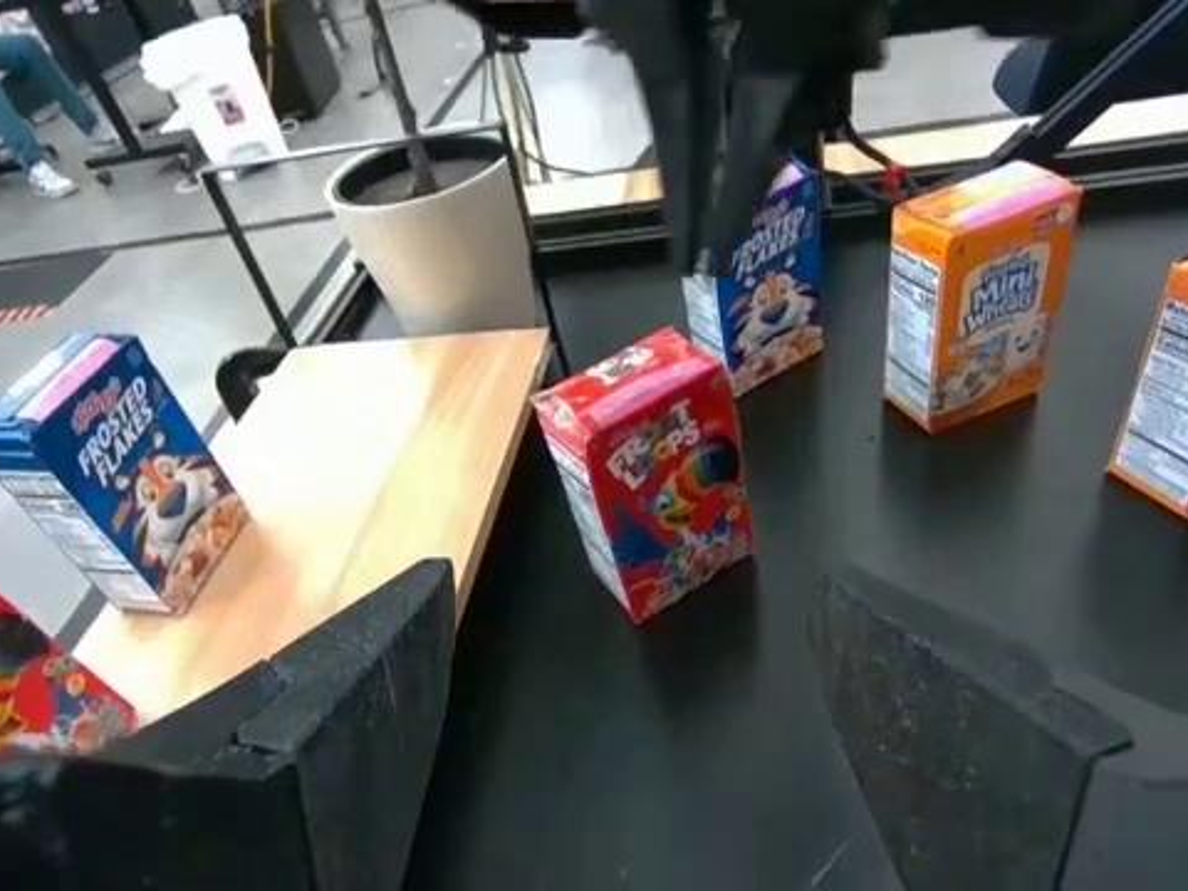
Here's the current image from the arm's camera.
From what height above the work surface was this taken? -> The camera is at 32 cm.
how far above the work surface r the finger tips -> The tips are 23 cm up.
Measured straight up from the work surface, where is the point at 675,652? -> Its height is 0 cm.
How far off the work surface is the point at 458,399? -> Its height is 4 cm.
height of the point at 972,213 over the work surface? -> Its height is 12 cm.
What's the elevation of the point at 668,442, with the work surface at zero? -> It's 10 cm up.
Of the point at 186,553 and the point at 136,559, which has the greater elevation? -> The point at 136,559 is higher.
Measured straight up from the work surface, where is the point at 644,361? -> It's 12 cm up.
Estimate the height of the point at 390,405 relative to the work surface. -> It's 4 cm up.
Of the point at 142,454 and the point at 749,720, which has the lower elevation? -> The point at 749,720 is lower.
